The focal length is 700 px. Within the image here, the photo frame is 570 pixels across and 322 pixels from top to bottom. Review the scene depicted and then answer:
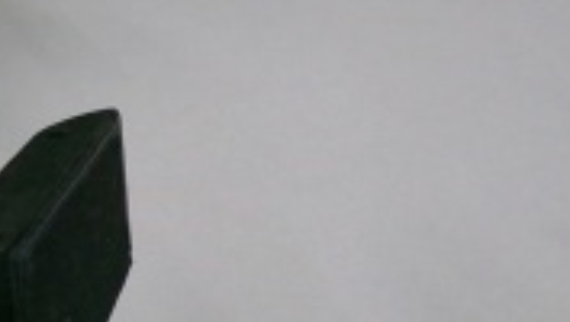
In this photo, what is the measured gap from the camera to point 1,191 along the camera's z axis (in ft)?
0.250

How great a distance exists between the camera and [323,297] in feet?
0.725

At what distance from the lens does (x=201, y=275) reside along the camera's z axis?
22.7 centimetres

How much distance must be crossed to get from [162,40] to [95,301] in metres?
0.260

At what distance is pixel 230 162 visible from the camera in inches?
10.54

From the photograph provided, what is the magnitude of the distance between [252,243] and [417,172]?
2.79 inches

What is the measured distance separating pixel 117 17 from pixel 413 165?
0.172 metres

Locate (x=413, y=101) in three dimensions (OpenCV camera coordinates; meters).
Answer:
(0.056, -0.026, 0.301)

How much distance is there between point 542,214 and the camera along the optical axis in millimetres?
250

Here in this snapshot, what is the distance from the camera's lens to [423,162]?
0.270 meters

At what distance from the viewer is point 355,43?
33.6 centimetres

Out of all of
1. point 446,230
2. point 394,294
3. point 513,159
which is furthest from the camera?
point 513,159

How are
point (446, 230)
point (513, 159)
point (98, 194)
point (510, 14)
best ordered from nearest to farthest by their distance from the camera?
point (98, 194) → point (446, 230) → point (513, 159) → point (510, 14)

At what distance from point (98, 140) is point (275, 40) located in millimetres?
254

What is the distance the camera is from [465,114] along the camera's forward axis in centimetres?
29.5

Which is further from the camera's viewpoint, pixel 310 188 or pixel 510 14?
pixel 510 14

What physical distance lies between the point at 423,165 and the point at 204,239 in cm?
8.9

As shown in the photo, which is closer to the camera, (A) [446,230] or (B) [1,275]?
(B) [1,275]

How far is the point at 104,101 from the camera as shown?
295 mm

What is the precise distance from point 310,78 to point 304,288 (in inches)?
4.59

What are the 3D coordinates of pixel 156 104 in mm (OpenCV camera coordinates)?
(-54, -24, 295)

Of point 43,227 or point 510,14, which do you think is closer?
point 43,227

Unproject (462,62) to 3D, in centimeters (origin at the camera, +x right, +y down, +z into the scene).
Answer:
(8.3, -4.7, 32.5)
